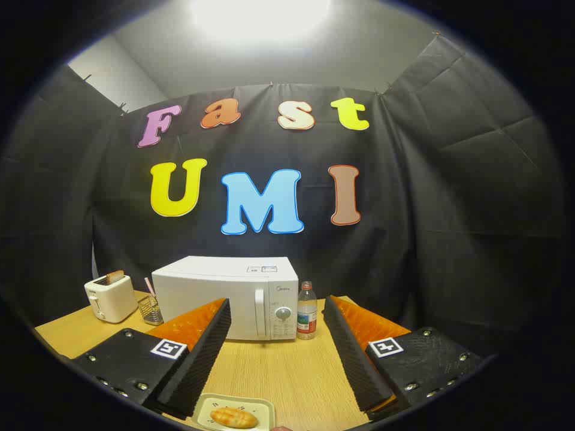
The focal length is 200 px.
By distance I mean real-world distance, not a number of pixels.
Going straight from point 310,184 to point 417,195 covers 19 in.
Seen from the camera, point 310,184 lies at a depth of 33 in.
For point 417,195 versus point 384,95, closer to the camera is point 417,195.
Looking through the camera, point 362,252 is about 32 in away.
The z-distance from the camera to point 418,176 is 28 in.
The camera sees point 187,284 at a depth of 17 in.
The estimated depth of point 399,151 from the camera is 32 in.
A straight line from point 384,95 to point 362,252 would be 41 in long.
